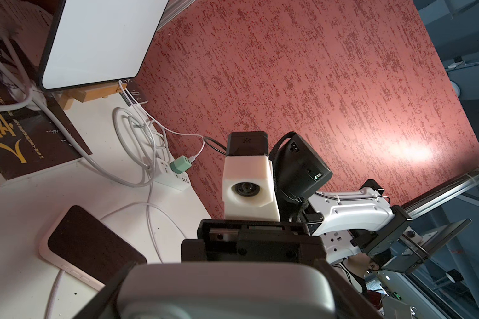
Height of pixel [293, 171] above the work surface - 0.28 m
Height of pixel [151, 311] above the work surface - 0.21 m
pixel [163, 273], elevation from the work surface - 0.21 m
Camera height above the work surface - 0.26 m
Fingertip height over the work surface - 0.22 m
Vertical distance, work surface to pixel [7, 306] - 0.00 m
